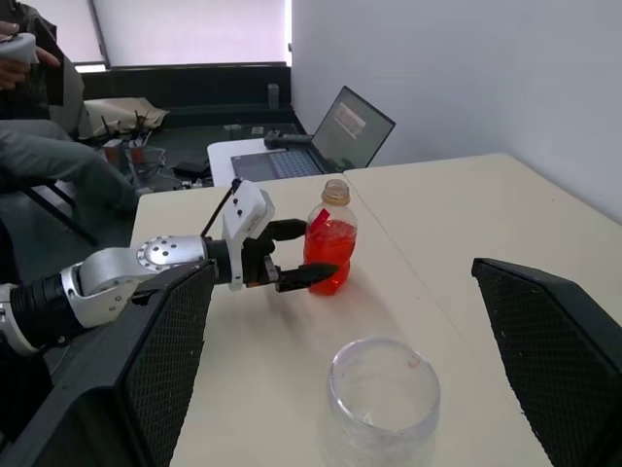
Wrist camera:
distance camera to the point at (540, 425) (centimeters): 7.5
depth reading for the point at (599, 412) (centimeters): 6.3
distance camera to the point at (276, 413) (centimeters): 36.3
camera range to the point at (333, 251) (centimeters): 44.1
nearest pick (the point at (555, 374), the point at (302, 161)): point at (555, 374)
